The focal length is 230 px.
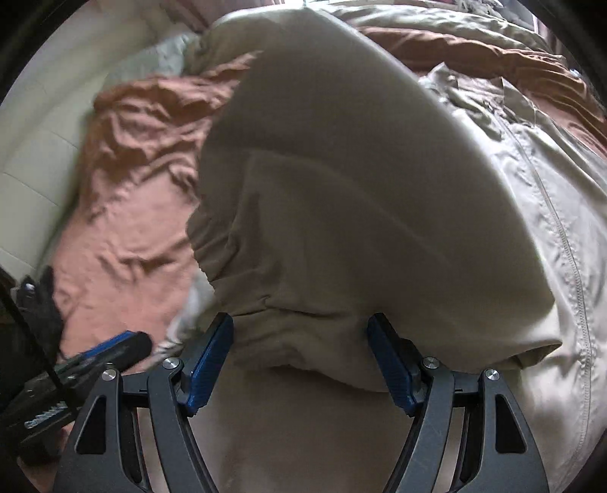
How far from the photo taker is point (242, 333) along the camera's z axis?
12.2cm

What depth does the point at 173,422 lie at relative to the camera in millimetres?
46

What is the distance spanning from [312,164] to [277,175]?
0.056 ft

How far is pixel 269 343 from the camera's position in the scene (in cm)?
11.9

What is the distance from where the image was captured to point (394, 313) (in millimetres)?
106

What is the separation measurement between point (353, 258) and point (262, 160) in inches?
2.38

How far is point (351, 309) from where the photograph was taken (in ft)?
0.36

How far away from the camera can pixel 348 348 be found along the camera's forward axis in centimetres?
11.1

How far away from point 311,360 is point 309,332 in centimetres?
1.6

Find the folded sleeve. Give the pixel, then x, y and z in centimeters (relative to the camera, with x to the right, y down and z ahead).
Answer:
[341, 212], at (1.7, -1.8, 9.6)

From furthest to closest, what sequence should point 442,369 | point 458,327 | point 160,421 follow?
point 458,327 → point 442,369 → point 160,421

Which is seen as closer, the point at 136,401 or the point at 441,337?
the point at 136,401

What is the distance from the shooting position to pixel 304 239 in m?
0.11

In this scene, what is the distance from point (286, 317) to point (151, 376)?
7.1 cm

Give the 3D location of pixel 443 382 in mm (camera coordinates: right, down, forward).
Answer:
(48, 43, 61)

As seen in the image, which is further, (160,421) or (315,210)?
(315,210)

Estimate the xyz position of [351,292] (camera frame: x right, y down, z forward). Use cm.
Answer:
(2.3, 1.7, 10.8)

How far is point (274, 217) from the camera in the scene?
107 millimetres
